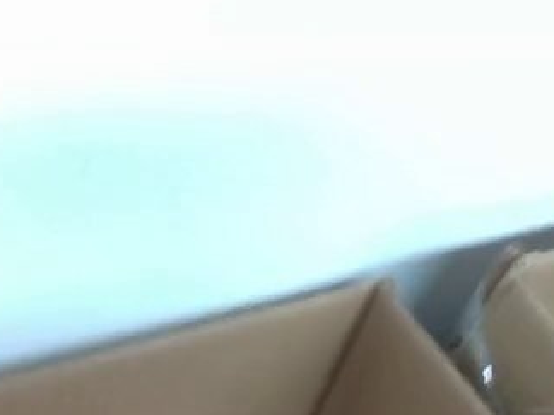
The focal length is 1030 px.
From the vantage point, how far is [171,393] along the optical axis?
1.240ft

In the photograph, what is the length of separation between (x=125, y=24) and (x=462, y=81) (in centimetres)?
14.6

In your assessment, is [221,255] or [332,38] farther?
[221,255]

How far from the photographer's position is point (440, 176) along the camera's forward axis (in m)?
0.42

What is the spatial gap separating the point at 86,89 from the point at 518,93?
18.6 cm

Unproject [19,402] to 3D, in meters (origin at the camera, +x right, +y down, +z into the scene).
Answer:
(-0.085, 0.064, 0.333)

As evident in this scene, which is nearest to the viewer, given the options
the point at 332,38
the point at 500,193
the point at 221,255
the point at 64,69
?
the point at 64,69

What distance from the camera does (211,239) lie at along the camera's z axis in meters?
0.38

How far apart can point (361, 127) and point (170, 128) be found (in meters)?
0.08

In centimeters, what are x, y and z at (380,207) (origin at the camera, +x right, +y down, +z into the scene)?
(4.1, 0.0, 41.7)

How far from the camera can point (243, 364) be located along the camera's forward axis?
0.39 m

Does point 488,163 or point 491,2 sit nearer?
point 491,2

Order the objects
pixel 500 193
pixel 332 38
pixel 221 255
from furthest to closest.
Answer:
1. pixel 500 193
2. pixel 221 255
3. pixel 332 38

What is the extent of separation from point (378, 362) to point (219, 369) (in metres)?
0.07

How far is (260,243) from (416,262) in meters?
0.09

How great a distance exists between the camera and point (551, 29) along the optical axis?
1.298 feet

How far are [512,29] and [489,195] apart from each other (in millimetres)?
84

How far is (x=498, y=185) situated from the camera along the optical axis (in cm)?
44.3

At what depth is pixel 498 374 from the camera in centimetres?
42.6

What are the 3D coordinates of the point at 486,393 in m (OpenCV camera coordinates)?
(0.086, 0.077, 0.428)

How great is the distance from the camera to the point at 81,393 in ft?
1.14

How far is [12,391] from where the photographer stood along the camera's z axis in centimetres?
32.8

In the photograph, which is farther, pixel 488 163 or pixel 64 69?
pixel 488 163
